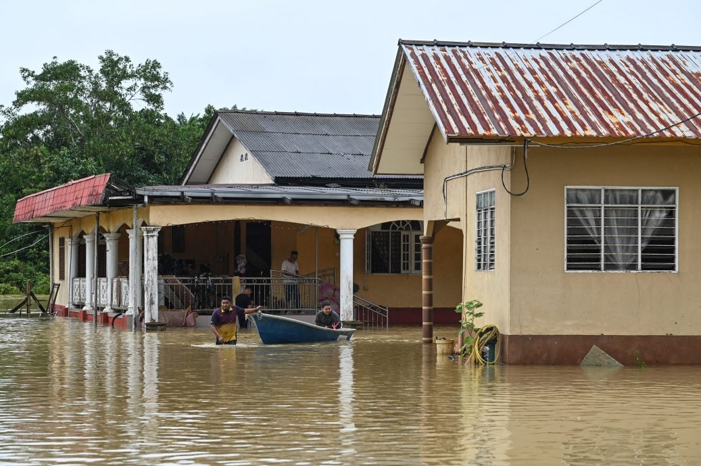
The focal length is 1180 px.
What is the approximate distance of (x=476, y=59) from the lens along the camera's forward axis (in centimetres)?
2030

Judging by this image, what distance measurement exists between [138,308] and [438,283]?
29.1 ft

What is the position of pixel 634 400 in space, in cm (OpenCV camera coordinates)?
(334, 197, 1384)

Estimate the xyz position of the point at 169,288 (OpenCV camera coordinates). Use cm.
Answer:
(-457, 139, 2967)

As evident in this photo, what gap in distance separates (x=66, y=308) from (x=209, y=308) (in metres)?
9.66

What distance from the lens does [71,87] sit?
55.2 m

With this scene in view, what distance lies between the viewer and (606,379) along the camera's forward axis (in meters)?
16.3

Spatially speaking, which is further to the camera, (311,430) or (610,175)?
(610,175)

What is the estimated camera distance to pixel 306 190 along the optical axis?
28938mm

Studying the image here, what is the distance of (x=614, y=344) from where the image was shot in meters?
18.3

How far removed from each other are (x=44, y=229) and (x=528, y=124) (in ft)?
126

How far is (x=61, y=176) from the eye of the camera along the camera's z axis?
165 feet

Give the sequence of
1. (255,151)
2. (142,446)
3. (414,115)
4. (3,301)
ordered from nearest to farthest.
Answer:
(142,446) → (414,115) → (255,151) → (3,301)

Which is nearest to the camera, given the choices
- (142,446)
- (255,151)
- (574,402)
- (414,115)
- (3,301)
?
(142,446)

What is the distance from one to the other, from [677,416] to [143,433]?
18.4 feet

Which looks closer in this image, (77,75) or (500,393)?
(500,393)

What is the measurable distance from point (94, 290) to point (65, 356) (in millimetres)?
11989

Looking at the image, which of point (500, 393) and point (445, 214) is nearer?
point (500, 393)

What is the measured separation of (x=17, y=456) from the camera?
9.88 metres

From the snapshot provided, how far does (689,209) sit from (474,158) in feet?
12.0

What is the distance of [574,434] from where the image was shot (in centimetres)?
1115

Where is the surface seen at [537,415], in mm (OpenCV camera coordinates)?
(1991, 1945, 12500)

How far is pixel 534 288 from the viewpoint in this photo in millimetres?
18203
